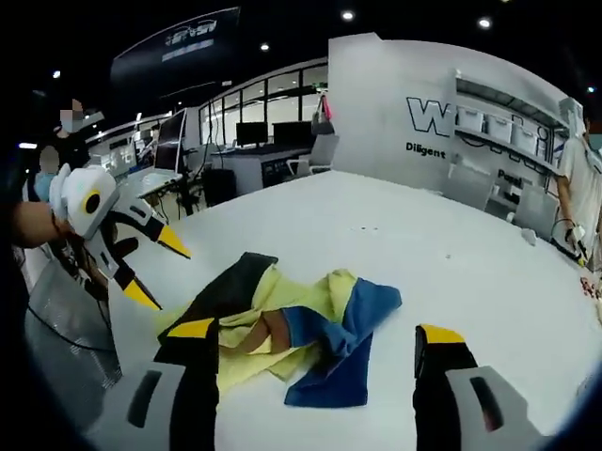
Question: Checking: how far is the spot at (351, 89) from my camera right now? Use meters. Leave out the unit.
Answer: 2.121

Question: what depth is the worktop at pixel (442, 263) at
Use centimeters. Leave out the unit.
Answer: 36.7

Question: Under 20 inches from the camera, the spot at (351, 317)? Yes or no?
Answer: Yes

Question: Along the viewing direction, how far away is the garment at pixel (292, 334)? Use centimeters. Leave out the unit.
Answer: 18.1

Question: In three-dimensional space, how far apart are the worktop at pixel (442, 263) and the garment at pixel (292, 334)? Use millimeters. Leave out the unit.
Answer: 360

